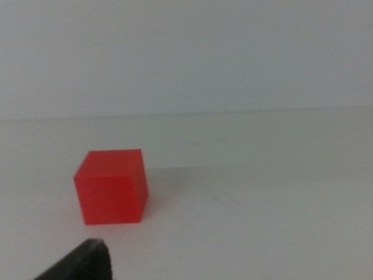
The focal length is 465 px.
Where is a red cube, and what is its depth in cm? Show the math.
Position in the image: (110, 184)
Endpoints: (110, 151), (112, 224)
Apparent span = √((112 − 110)² + (224 − 151)²) = 73 px
Actual span ≈ 6.9 cm
Distance from the camera = focal length × actual span ÷ apparent span = 465 × 6.9 ÷ 73 = 44.0 cm
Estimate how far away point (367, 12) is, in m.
0.590
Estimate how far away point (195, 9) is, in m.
0.587
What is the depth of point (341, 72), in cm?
62.5
